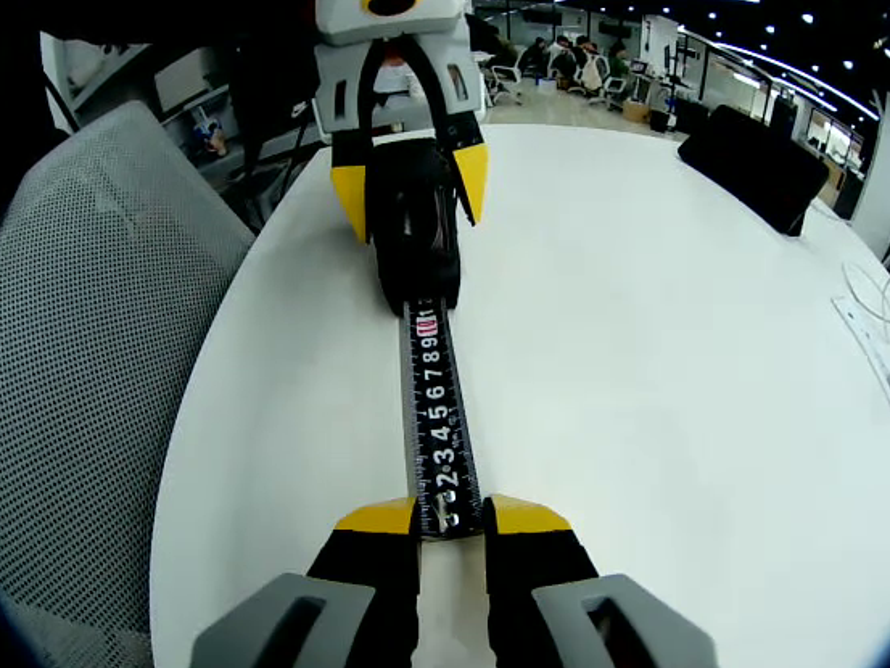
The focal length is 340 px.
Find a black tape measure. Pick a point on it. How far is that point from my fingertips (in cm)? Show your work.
Where the fingertips would meet: pixel (454, 496), depth ~ 12.5 cm
Black tape measure: pixel (449, 503), depth ~ 11.8 cm
Ahead = object depth - fingertip depth = 11.8 - 12.5 = -0.7 cm
Right of the fingertips ~ -0.2 cm
Down from the fingertips ~ -0.1 cm
Total distance = sqrt(ahead**2 + right**2 + down**2) = sqrt((-0.7)**2 + (-0.2)**2 + (-0.1)**2) = 0.7 cm
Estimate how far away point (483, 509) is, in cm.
11.1
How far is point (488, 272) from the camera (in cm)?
21.4
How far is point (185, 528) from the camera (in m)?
0.114
